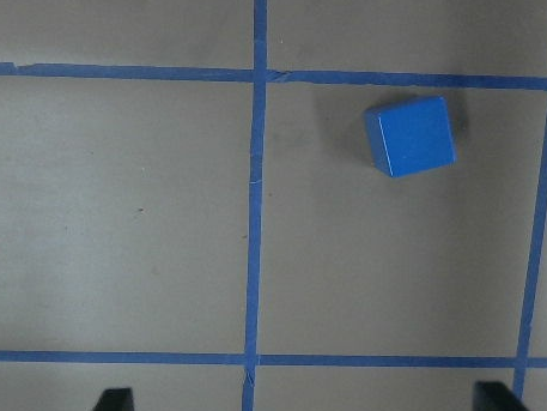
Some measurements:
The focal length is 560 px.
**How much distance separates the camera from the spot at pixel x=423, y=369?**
~491 millimeters

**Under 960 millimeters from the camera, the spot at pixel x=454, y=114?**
yep

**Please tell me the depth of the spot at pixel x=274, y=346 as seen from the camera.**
~480 millimeters

